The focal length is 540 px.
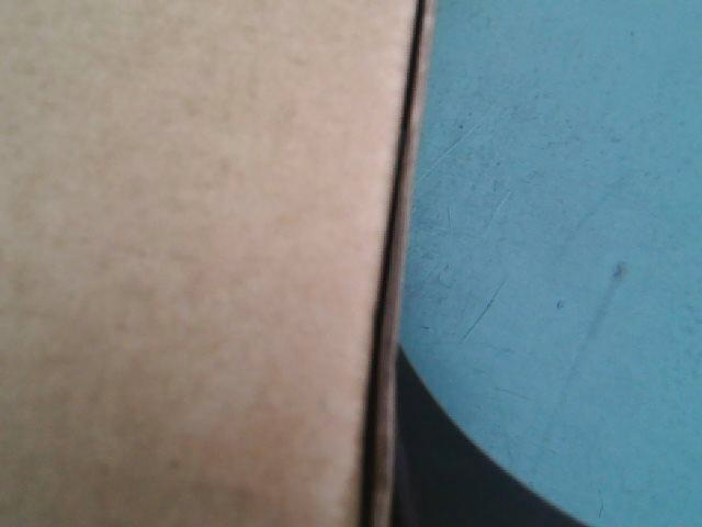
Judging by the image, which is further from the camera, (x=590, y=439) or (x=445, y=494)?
(x=590, y=439)

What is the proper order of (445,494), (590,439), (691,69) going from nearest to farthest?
1. (445,494)
2. (590,439)
3. (691,69)

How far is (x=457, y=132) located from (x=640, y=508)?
218 mm

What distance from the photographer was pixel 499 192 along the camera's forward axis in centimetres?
31.0

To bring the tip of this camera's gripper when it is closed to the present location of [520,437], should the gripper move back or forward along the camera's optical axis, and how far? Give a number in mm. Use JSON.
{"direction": "forward", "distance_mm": 160}

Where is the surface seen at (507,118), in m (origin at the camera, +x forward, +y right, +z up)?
(0.318, 0.092, 0.070)

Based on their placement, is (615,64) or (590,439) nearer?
(590,439)

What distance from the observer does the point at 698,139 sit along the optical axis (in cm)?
30.9

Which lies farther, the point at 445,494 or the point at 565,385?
the point at 565,385

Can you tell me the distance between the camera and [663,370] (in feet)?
0.934

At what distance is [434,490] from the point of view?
6.8cm

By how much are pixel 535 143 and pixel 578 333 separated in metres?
0.109

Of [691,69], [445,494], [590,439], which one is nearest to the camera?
[445,494]

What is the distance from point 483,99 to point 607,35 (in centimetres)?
8.4

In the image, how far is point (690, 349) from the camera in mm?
286

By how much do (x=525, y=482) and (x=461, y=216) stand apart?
14.2cm

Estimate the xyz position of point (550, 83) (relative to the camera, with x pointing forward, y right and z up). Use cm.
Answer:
(32.1, 11.8, 9.1)

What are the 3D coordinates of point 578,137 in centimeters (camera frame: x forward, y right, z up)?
(31.3, 13.1, 5.8)

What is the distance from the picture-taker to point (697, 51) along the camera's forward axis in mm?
320

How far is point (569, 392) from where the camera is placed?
0.936ft

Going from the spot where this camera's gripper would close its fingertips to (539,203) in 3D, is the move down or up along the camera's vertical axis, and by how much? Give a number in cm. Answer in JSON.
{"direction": "up", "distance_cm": 5.2}

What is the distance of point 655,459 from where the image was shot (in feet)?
0.907

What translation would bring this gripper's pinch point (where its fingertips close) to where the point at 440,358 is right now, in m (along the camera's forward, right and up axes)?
(0.171, 0.048, -0.033)

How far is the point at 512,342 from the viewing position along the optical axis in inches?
11.51

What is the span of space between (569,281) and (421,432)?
23.8 cm

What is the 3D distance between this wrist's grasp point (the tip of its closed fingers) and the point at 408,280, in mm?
183
